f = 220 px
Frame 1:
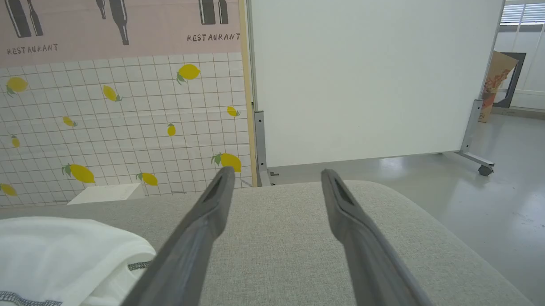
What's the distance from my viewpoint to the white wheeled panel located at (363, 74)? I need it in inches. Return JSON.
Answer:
{"result_in": 38.5}
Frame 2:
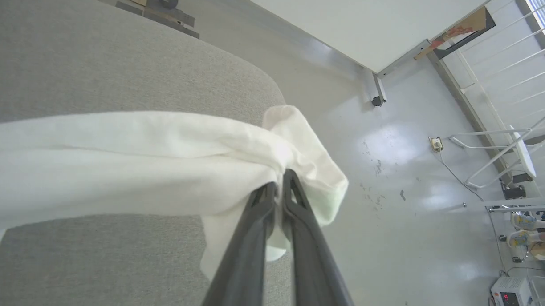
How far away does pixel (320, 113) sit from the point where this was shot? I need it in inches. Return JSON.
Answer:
{"result_in": 37.5}
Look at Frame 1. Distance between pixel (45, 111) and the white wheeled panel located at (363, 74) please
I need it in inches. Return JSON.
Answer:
{"result_in": 49.1}
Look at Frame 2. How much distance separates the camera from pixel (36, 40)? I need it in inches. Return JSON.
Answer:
{"result_in": 7.2}
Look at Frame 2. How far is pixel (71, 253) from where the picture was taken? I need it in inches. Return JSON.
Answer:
{"result_in": 6.1}
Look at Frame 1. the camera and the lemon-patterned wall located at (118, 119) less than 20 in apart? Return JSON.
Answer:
{"result": false}
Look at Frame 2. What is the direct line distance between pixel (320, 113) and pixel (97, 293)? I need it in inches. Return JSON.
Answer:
{"result_in": 35.8}
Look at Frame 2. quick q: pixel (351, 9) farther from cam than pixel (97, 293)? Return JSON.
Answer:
{"result": true}
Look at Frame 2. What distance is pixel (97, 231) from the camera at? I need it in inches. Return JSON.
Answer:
{"result_in": 6.6}
